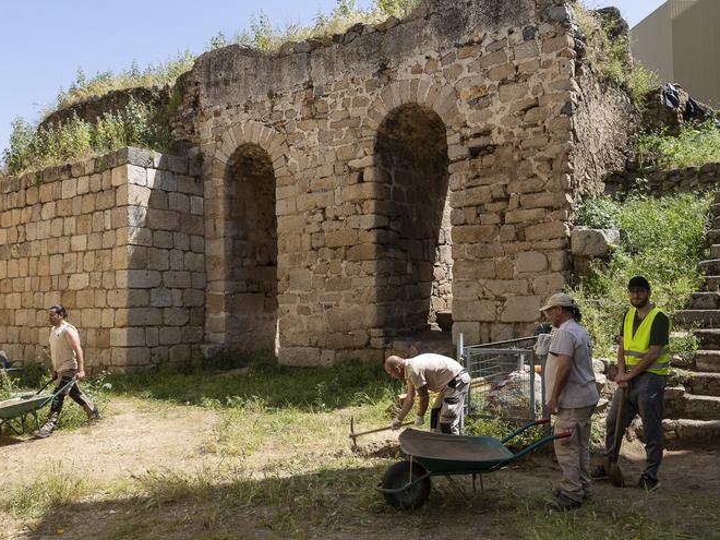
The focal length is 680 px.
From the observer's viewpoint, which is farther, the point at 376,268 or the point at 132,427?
the point at 376,268

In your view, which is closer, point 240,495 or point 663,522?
point 663,522

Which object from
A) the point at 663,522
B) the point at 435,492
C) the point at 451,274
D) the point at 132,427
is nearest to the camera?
the point at 663,522

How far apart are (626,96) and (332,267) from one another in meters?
5.36

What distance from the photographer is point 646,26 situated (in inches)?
848

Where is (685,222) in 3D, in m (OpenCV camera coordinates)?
(4.15, -0.61, 8.52)

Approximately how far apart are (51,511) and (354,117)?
6.72m

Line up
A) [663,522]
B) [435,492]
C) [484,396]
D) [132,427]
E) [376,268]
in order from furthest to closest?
[376,268] > [132,427] > [484,396] > [435,492] > [663,522]

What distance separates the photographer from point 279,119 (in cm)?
1085

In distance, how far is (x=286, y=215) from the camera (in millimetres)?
10717

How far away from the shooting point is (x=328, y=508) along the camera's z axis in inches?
187

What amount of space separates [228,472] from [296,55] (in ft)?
23.0

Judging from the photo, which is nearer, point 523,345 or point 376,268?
point 523,345

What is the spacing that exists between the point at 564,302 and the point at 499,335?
3894 millimetres

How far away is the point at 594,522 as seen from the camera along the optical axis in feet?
13.7

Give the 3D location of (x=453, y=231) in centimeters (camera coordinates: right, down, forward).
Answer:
(126, -52, 914)

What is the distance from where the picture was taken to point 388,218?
393 inches

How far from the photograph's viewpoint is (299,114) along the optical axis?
10.7m

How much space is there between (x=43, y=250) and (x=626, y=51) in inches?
406

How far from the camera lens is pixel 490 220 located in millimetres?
8784

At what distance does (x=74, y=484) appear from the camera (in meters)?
5.62

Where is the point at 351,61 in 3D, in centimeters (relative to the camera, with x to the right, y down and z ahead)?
(-12, -310, 1011)

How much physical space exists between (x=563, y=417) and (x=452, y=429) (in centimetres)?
112
